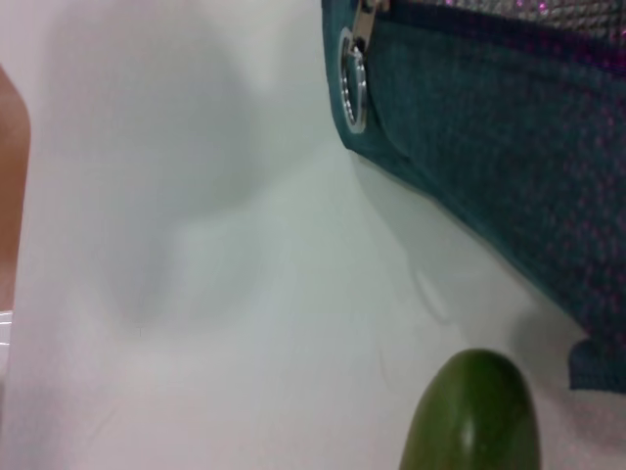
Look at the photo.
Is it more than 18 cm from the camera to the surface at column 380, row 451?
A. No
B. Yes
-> B. Yes
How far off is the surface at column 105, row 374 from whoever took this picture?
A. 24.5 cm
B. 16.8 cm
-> A. 24.5 cm
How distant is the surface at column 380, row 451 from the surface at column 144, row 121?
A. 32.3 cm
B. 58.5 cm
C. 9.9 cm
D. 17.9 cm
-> D. 17.9 cm
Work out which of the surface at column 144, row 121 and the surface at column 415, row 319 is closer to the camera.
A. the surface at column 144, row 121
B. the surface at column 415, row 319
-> B. the surface at column 415, row 319
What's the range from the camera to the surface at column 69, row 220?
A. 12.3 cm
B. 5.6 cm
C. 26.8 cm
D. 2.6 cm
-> C. 26.8 cm
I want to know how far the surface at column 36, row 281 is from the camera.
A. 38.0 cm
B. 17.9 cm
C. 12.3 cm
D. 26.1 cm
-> D. 26.1 cm
